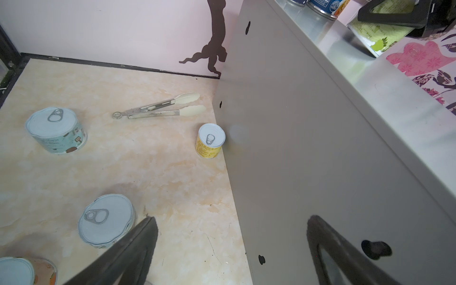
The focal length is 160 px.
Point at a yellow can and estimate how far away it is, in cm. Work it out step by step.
Location: (211, 134)
Edge pixels: (206, 158), (214, 124)
Size in pixels = sqrt((214 - 206)**2 + (158 - 124)**2) = 35 px
Actual size ~ 9.2 cm
Distance from the camera = focal length * actual size / size in pixels = 160 * 9.2 / 35 = 42.1 cm
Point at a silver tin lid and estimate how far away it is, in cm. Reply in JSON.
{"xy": [106, 219], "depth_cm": 26.4}
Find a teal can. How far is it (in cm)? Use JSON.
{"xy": [53, 126], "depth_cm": 31.6}
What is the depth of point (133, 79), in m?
0.529
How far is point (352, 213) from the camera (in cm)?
15.6
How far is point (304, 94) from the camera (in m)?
0.208
